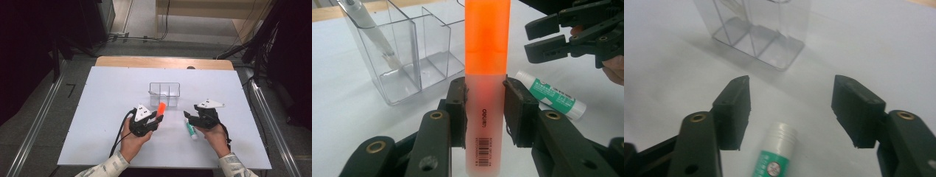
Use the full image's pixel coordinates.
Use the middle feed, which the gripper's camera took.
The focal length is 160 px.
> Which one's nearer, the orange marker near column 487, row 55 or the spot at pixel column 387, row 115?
The orange marker near column 487, row 55 is closer.
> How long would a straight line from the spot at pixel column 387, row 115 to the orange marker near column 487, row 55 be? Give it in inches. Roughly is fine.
About 6 in apart.
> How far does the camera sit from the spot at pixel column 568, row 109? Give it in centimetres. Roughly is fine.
Roughly 21 cm from the viewpoint.
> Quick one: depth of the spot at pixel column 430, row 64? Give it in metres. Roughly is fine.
That's 0.19 m.
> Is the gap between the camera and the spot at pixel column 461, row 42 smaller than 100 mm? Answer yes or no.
no
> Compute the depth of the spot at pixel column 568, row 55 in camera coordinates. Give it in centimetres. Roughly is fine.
It's about 33 cm away.
